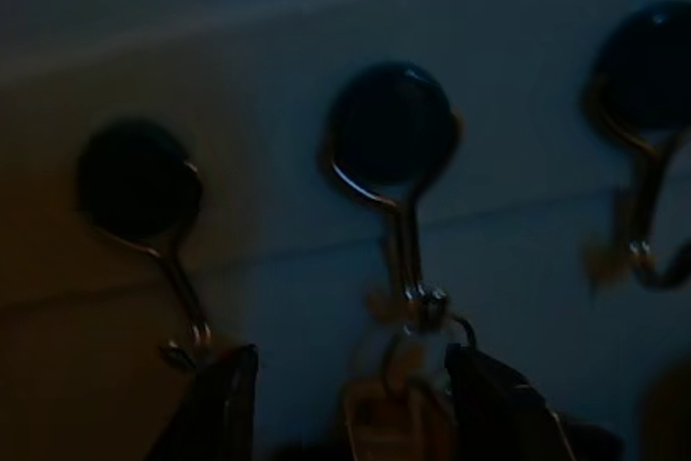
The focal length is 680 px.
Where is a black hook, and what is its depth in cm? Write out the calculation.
Pixel: (663, 80)
Edge pixels: (634, 276), (673, 2)
Apparent size = √((673 − 634)² + (276 − 2)²) = 277 px
True size ≈ 4.2 cm
Distance = focal length × true size / apparent size = 680 × 4.2 / 277 = 10.3 cm
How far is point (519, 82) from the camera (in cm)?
9.9
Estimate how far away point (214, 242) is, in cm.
11.0
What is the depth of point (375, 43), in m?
0.097
